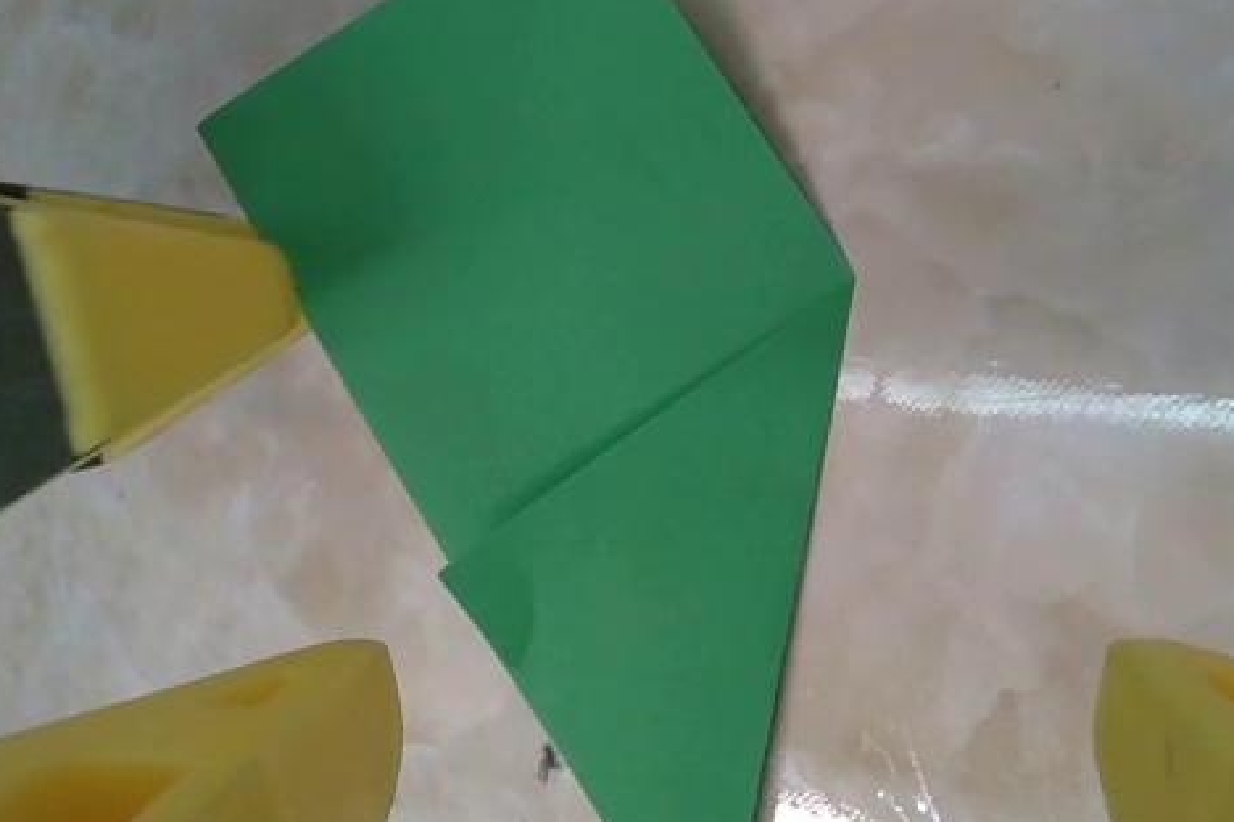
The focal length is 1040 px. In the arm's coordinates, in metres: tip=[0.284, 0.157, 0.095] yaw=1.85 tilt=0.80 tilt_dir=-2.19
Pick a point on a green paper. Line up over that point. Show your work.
Green paper: at (576, 288)
Spot straight below the gripper: (1037, 586)
Gap right in the image ≈ -0.075 m
Gap up in the image ≈ 0.051 m
Image right, in the arm's axes = (cos(yaw), sin(yaw)) = (cos(1.85), sin(1.85)) = (-0.276, 0.961)
Image up, in the arm's axes = (-sin(yaw), cos(yaw)) = (-0.961, -0.276)
Move = gap right * image right + gap up * image up = -0.075 * (-0.276, 0.961) + 0.051 * (-0.961, -0.276) = (-0.028, -0.086) m
New position = tip + move = (0.284, 0.157) + (-0.028, -0.086) = (0.256, 0.071) m
Length of the move = sqrt((-0.028)^2 + (-0.086)^2) = 0.090 m
Lined up before moving (within 0.02 m)? 0.090 >= 0.02, so no
